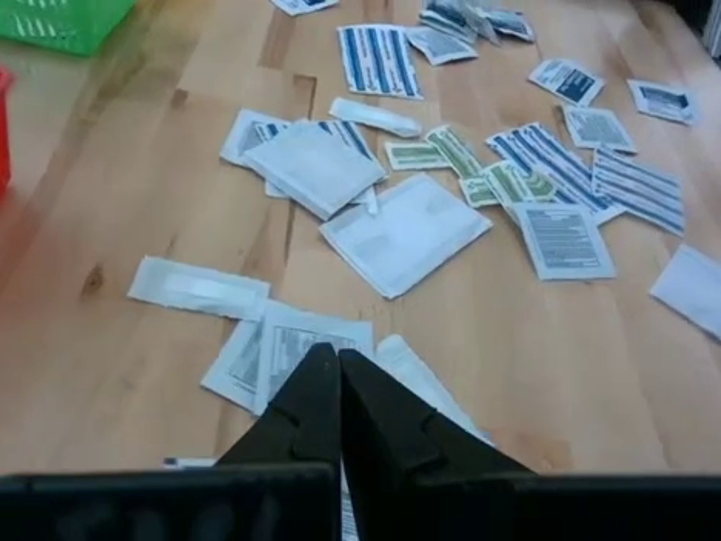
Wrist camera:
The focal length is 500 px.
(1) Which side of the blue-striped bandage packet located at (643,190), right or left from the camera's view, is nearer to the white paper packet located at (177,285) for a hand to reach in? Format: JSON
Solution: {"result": "left"}
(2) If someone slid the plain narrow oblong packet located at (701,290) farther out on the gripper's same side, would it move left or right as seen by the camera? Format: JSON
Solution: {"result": "right"}
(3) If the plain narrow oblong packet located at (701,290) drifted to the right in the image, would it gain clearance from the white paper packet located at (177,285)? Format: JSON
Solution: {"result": "yes"}
